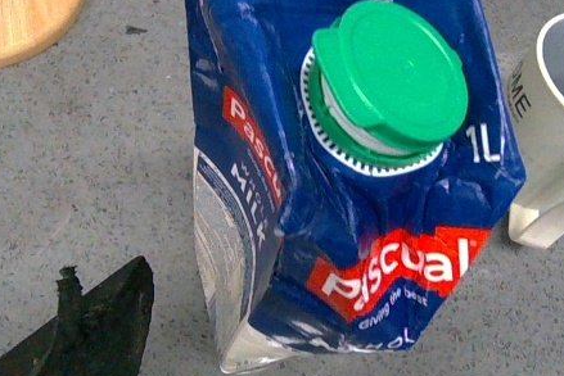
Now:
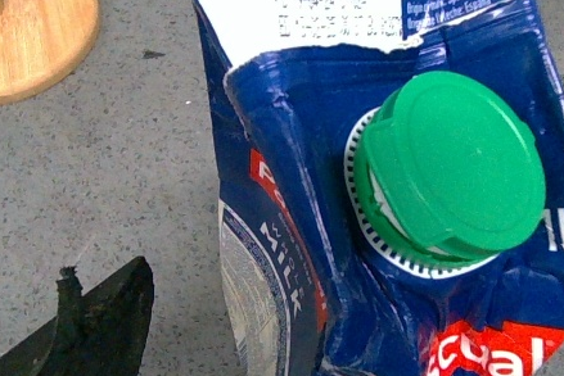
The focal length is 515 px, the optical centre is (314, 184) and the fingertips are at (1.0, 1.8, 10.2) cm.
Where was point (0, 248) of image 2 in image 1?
out of view
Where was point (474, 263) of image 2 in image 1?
[408, 164]
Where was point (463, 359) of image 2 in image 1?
[403, 269]
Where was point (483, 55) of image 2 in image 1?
out of view
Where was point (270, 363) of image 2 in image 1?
[236, 303]
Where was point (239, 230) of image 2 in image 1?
[212, 177]
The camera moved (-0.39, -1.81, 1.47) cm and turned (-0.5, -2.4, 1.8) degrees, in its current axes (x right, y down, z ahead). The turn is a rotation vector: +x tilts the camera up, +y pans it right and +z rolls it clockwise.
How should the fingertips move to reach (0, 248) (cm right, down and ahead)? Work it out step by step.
Same point in image 1: out of view, so can't triangulate
Depth by eye ≈ 25.8 cm
Right of the camera ≈ -15.9 cm
Down from the camera ≈ 3.2 cm
From the fingertips = (right, down, depth) - fingertips = (-15.9, 3.2, 25.8) - (1.0, 1.8, 10.2) = (-16.9, 1.4, 15.6) cm
If I closed now, would that point be between the fingertips? no
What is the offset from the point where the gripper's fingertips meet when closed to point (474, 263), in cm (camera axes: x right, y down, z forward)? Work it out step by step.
Same point in image 1: (408, 164)
Lens distortion: small
With the camera's turn undone = (408, 164) rotated by (0.5, 2.4, -1.8) degrees = (430, 156)
Disparity in y = 156 - 263 = -107 px
Pixels from centre = 156 - 184 = -28 px
Depth = (focal length * move down - pixels from centre * move ahead) / disparity = (515 * (-1.81) - (-28) * 1.47) / (-107) = (-932.15 - (-41.16)) / (-107) = -890.99 / (-107) = 8.3 cm
Right of the camera = (x - centre x) * depth / focal length = (474 - 314) * 8.3 / 515 = 2.6 cm
Down from the camera = (y - centre y) * depth / focal length = (263 - 184) * 8.3 / 515 = 1.3 cm
From the fingertips = (right, down, depth) - fingertips = (2.6, 1.3, 8.3) - (1.0, 1.8, 10.2) = (1.6, -0.5, -1.9) cm
If I closed now, would that point be between the fingertips? maybe
